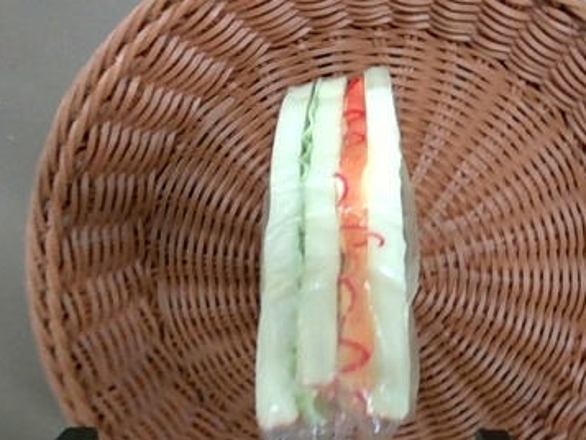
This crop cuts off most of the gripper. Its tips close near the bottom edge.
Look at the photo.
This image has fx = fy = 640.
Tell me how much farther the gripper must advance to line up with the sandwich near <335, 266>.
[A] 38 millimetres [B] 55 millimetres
B
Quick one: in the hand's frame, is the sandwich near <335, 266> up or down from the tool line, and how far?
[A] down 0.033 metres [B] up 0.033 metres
B
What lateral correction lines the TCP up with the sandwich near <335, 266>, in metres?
right 0.011 metres
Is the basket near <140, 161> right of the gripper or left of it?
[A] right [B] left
B
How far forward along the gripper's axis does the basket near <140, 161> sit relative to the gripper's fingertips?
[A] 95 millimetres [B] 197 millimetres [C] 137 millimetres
C
